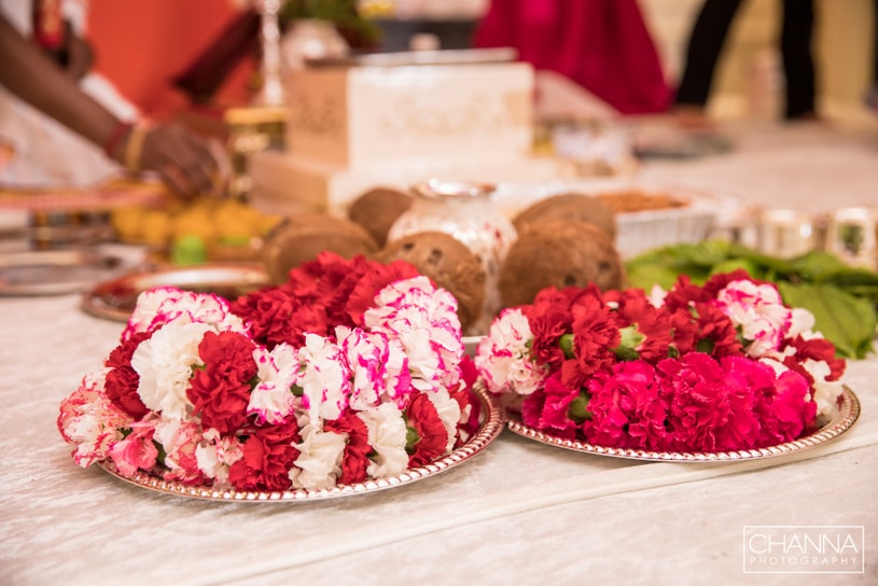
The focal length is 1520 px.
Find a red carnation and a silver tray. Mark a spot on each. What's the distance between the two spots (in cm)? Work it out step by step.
Red carnation: pixel (223, 380), depth ≈ 102.6 cm
Silver tray: pixel (337, 491), depth ≈ 102.6 cm
Gap in the image plane ≈ 10.7 cm
Depth gap = 102.6 − 102.6 = 0.0 cm
Total distance = √(gap in the image plane² + depth gap²) = √(10.7² + 0.0²) = 10.7 cm
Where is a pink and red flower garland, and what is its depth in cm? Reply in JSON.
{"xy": [281, 382], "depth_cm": 102.1}
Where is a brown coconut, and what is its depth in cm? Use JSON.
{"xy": [559, 260], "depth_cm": 134.2}
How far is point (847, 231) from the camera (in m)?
1.654
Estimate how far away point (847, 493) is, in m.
1.079
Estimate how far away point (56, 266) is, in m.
1.867
